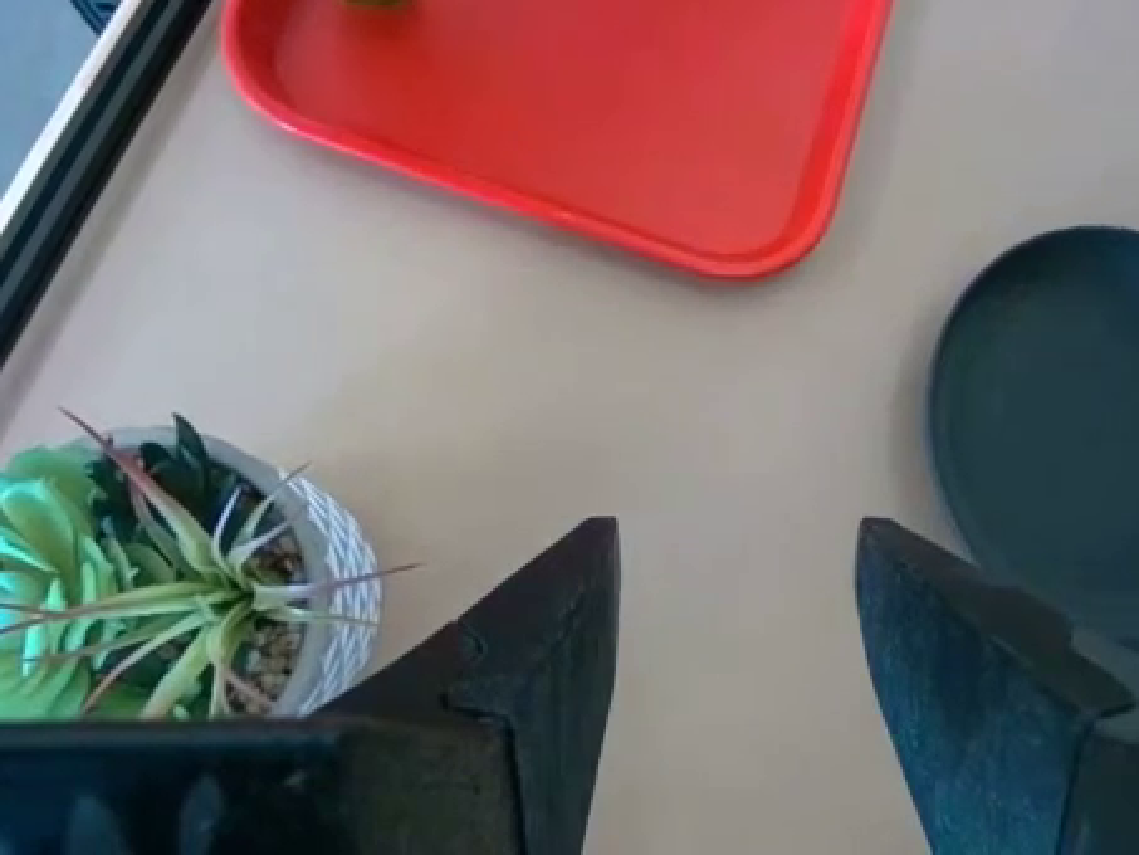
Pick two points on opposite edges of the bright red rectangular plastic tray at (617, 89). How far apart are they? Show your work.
Actual size ≈ 33.2 cm
Opposite edges: (267, 114), (858, 114)
Apparent size = 858 − 267 = 591 px
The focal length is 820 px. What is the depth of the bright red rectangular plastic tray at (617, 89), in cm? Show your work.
Distance from the camera = focal length × actual size ÷ apparent size = 820 × 33.2 ÷ 591 = 46.1 cm
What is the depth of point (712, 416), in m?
0.457
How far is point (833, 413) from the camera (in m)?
0.468
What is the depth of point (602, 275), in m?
0.464
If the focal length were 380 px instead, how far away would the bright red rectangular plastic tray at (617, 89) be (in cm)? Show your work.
Distance from the camera = focal length × actual size ÷ apparent size = 380 × 33.2 ÷ 591 = 21.3 cm
